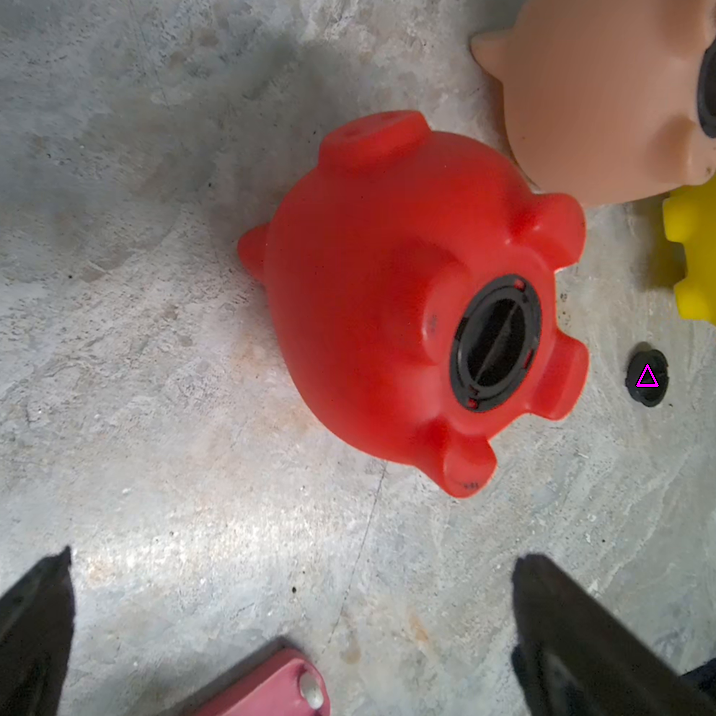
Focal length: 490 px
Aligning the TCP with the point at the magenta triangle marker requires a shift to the right.
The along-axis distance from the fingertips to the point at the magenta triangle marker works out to 21.5 cm.
